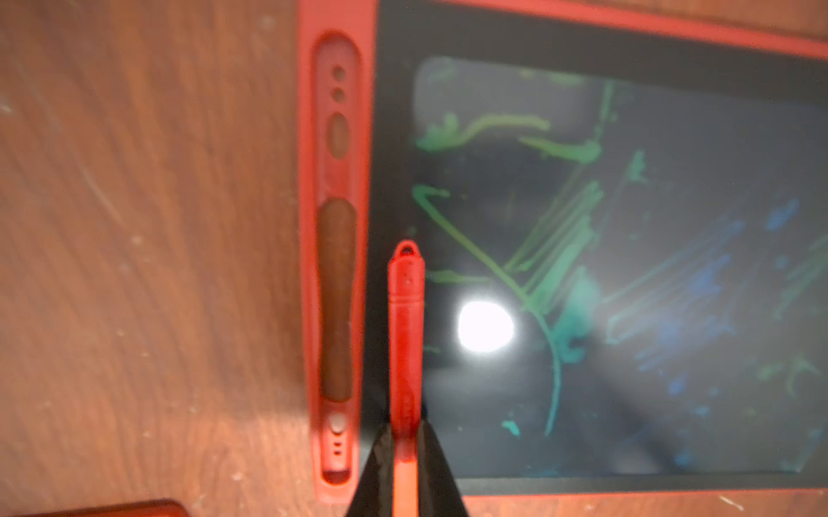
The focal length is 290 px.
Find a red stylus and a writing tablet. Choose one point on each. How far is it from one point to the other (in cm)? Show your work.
Red stylus: at (405, 322), depth ≈ 7.8 cm
Writing tablet: at (672, 201), depth ≈ 7.5 cm
Offset in the image plane ≈ 7.5 cm
Depth offset = 7.8 - 7.5 = 0.3 cm
Distance = √(offset in the image plane² + depth offset²) = √(7.5² + 0.3²) = 7.5 cm
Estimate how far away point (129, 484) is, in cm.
10.3
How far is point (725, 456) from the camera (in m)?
0.111
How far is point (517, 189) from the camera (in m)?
0.072
